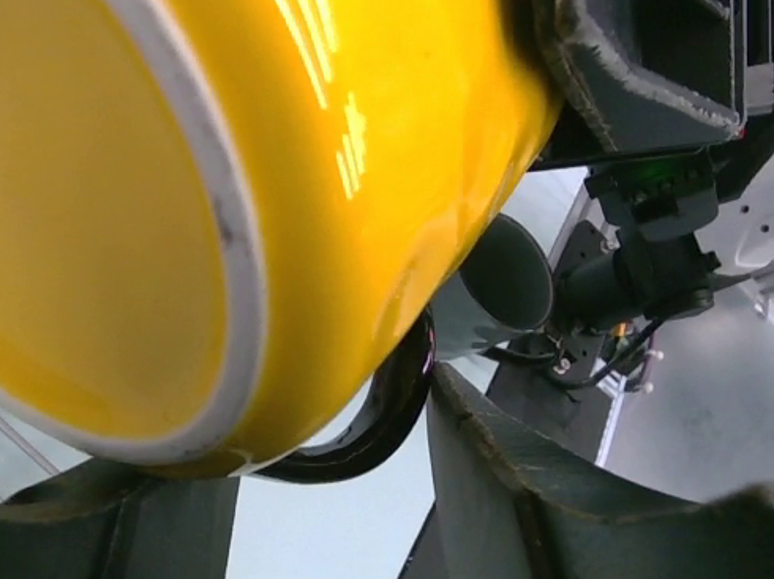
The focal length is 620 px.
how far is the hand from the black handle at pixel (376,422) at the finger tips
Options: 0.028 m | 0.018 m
0.018 m
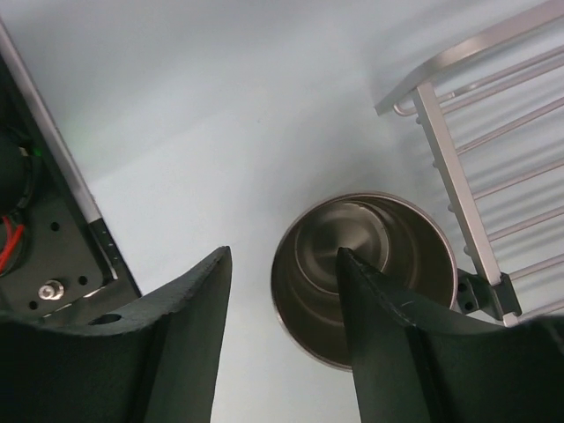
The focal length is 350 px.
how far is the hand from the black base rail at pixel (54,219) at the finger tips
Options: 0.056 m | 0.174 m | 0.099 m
0.174 m
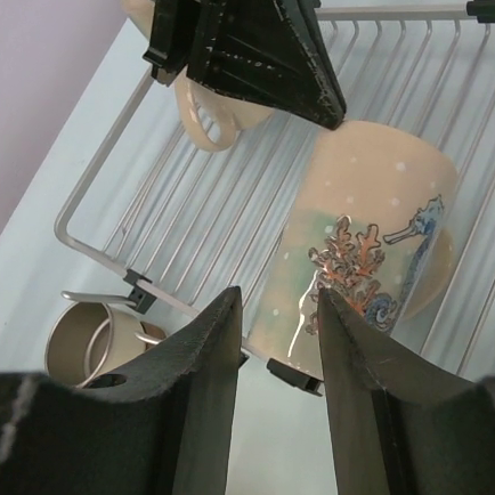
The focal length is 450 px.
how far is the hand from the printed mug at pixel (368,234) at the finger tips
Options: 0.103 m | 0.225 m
0.103 m
